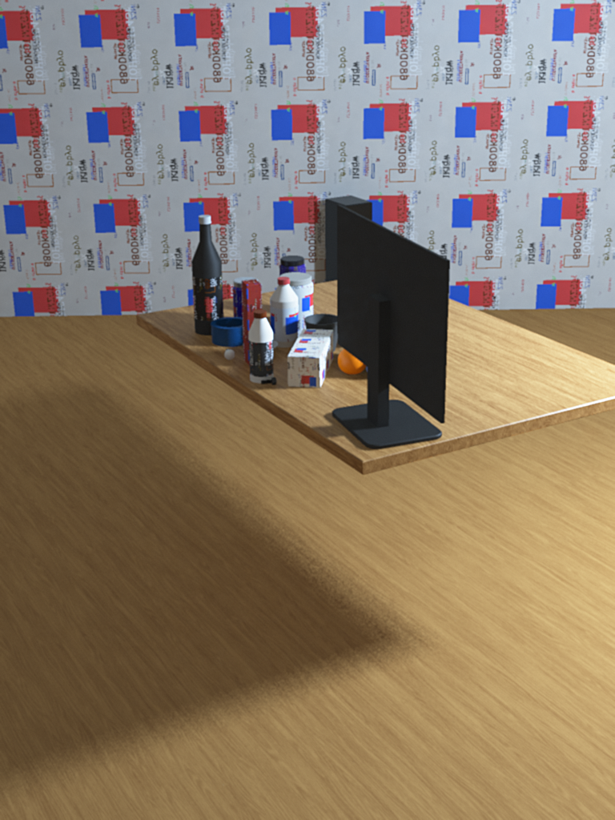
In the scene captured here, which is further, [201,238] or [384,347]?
[201,238]

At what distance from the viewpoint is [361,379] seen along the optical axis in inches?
109.39

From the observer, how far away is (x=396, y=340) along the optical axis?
239.3 cm

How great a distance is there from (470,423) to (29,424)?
7.140ft

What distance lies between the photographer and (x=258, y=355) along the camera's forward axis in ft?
8.981

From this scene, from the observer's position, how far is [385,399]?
246.4 cm

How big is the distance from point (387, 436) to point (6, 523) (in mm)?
1545

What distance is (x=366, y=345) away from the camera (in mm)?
2543

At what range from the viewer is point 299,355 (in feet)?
8.919

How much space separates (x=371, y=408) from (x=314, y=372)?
26.3 centimetres

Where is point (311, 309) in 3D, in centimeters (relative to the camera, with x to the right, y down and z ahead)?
(1.1, -25.5, 306.1)

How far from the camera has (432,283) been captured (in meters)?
2.206

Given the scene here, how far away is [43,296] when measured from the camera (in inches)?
212.95

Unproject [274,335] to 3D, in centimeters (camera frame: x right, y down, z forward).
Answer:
(-8.3, -18.6, 299.4)

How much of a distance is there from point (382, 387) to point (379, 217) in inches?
116.38

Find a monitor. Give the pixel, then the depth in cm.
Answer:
(391,330), 240.8 cm

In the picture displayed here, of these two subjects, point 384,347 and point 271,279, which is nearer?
point 384,347
